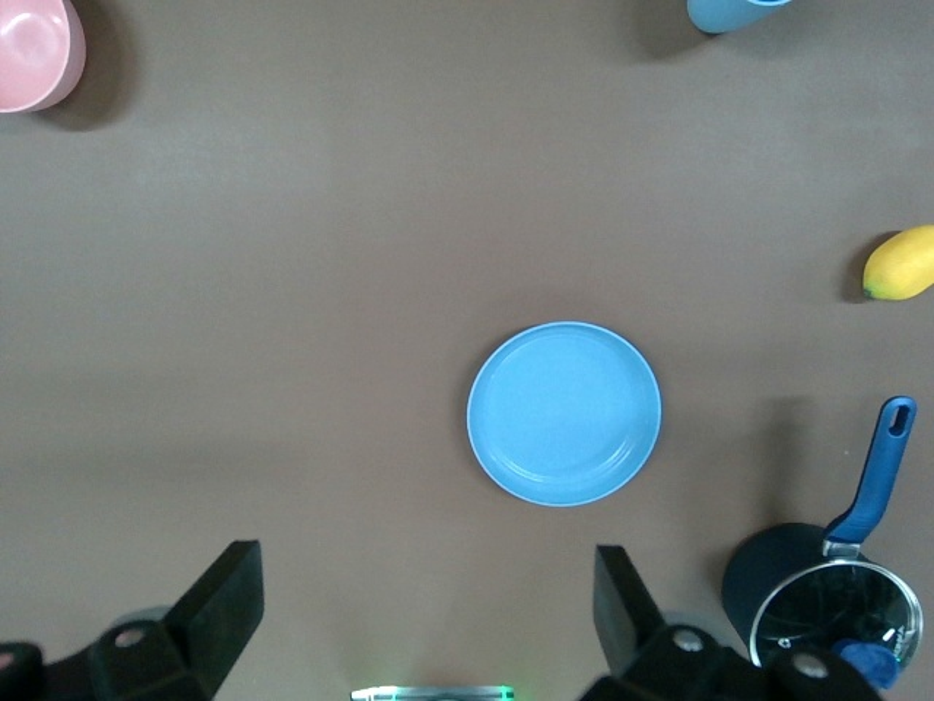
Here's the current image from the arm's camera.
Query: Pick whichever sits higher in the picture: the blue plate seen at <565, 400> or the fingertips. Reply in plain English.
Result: In the picture, the blue plate seen at <565, 400> appears higher than the fingertips.
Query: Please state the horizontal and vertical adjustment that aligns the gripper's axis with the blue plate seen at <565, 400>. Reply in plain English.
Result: You'd move 11.4 centimetres to the right and 4.0 centimetres down.
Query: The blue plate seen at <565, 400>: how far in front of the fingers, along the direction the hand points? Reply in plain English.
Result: 42.5 centimetres or so.
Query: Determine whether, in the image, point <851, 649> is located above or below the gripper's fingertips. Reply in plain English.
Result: In the image, point <851, 649> is below the gripper's fingertips.
